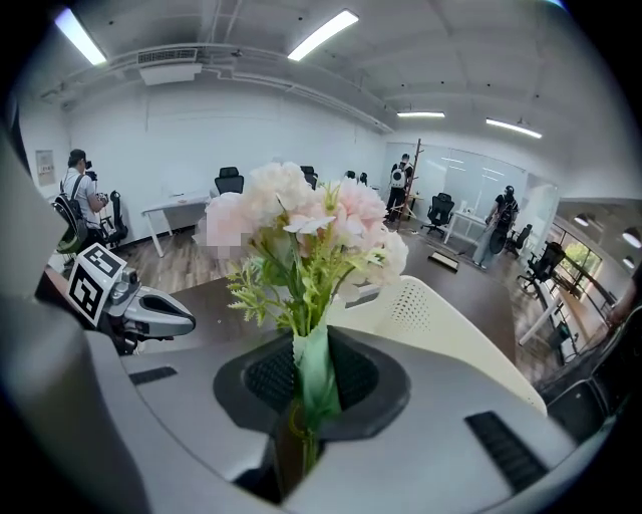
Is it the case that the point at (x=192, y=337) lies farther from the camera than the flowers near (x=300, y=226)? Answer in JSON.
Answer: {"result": true}
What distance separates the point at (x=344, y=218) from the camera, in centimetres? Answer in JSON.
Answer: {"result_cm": 9.8}
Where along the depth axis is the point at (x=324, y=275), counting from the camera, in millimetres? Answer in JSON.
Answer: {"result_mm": 98}
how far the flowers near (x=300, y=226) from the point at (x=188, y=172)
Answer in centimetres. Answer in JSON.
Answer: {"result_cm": 346.0}
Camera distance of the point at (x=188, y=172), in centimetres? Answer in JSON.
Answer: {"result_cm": 210.4}
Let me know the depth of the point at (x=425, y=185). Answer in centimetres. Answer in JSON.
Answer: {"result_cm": 361.0}
